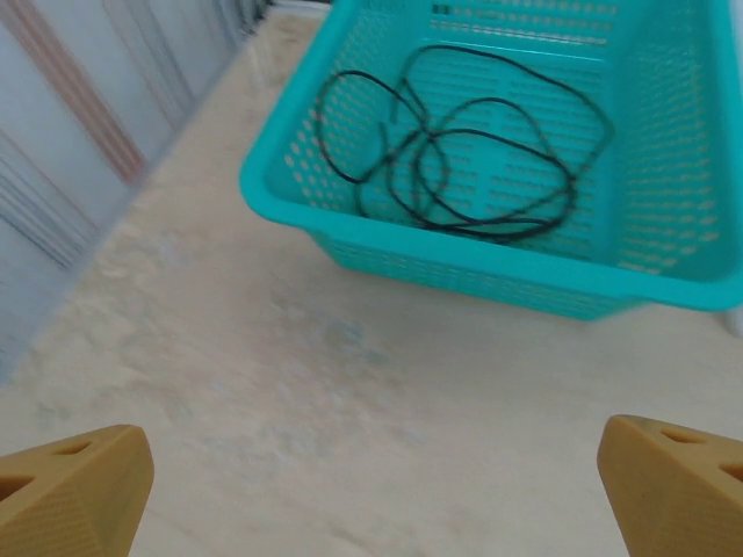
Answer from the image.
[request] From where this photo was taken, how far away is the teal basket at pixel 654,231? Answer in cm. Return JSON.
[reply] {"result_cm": 27.8}
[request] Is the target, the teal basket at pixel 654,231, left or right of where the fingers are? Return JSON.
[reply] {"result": "right"}
